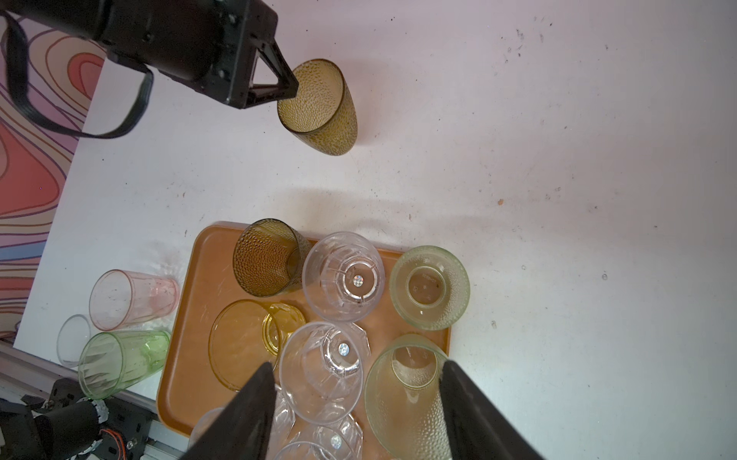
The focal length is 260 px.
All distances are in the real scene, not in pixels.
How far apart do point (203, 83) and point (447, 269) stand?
0.244 meters

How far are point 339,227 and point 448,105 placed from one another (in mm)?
219

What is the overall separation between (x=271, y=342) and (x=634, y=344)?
40.3 centimetres

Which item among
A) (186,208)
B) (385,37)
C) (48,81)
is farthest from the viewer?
(48,81)

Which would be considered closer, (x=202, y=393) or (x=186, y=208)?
(x=202, y=393)

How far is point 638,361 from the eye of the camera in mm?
258

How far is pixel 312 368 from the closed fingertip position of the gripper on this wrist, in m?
0.222

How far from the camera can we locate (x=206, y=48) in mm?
173

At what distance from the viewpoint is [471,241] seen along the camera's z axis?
31.5 centimetres

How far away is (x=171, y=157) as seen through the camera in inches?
18.11

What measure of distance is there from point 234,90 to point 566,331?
1.241ft

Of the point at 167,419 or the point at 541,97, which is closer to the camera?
the point at 541,97

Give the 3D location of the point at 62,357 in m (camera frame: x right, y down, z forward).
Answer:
(-0.416, 0.172, 0.368)

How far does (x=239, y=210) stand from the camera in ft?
1.328

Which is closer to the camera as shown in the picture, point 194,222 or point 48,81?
point 194,222

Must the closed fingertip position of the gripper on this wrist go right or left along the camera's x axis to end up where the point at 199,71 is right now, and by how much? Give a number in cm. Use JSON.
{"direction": "left", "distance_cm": 10.6}

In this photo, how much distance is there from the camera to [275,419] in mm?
327

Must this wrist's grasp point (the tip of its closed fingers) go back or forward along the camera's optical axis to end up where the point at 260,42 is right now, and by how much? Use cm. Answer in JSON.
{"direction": "forward", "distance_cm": 8.7}

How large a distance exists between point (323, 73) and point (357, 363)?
306mm

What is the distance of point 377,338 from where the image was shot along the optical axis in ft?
1.045

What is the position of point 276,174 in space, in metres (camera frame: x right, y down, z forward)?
(-0.119, -0.081, 0.401)

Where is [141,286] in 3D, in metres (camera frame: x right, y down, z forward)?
(-0.284, 0.072, 0.347)

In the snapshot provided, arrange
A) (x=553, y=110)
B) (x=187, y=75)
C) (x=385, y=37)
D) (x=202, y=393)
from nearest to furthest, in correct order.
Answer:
(x=187, y=75), (x=553, y=110), (x=202, y=393), (x=385, y=37)

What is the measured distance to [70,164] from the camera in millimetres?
566

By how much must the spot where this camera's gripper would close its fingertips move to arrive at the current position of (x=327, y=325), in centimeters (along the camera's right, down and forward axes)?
(-2.4, 3.5, 15.2)

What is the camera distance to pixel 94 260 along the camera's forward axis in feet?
1.511

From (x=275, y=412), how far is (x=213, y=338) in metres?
0.134
